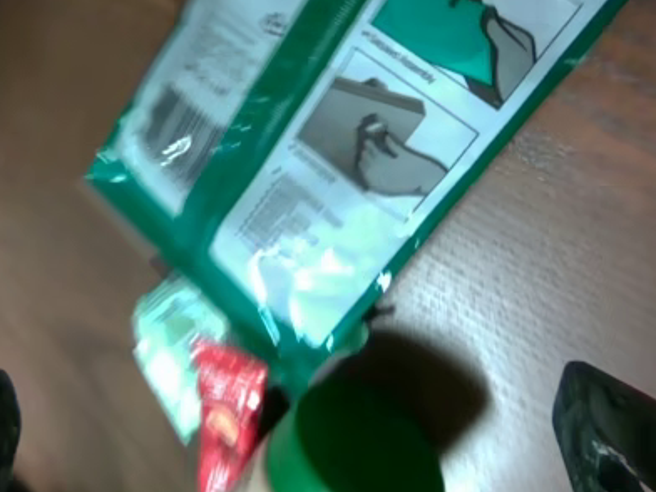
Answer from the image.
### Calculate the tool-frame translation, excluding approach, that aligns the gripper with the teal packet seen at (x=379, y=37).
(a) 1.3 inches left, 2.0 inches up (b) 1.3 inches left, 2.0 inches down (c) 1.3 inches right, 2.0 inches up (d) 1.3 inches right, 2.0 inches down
(c)

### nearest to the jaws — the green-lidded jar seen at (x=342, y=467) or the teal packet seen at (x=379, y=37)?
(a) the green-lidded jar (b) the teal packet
(a)

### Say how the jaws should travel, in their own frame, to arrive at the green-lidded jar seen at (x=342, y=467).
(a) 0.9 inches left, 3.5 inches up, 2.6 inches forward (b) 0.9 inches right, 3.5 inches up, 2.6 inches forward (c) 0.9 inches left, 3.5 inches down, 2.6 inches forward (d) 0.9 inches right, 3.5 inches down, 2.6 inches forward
(d)

